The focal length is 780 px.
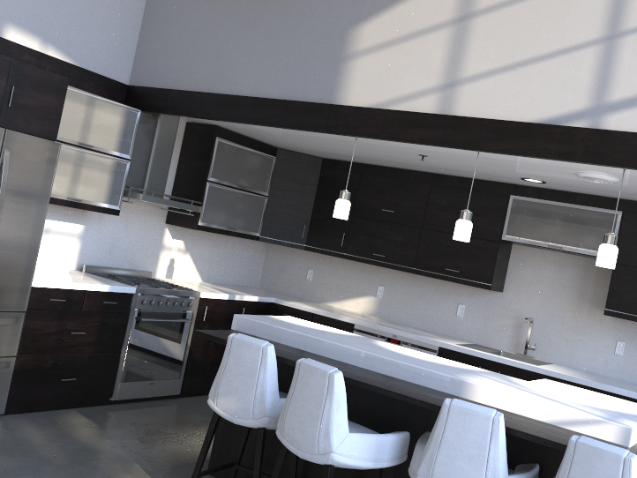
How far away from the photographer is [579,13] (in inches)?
173

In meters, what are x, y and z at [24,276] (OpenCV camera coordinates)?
(-1.83, 0.23, 4.88)

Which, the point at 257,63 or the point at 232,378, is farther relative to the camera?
the point at 257,63

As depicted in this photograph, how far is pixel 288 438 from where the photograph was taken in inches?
144

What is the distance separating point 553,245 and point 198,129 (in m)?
3.14

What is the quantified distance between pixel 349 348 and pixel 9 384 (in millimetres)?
2243

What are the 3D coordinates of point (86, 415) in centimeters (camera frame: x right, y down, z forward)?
(-158, 121, 537)

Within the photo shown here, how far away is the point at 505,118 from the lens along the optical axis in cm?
455

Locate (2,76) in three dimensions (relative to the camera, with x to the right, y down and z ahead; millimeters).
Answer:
(-1856, -956, 4573)

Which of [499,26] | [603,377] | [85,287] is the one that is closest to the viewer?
[499,26]

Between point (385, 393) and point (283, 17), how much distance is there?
295cm

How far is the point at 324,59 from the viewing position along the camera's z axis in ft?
17.2

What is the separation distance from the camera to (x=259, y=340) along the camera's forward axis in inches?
156

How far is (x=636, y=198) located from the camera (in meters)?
5.93

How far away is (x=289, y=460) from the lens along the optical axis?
4.39 metres

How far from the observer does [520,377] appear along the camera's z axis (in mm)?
6003

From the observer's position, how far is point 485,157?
5384 mm

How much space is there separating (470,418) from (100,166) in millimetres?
3470

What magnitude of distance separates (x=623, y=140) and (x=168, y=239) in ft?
13.3

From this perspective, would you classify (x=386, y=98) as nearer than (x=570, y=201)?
Yes

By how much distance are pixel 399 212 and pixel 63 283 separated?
311cm

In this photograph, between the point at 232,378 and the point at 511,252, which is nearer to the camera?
the point at 232,378

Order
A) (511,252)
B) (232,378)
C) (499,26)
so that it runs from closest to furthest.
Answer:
(232,378)
(499,26)
(511,252)
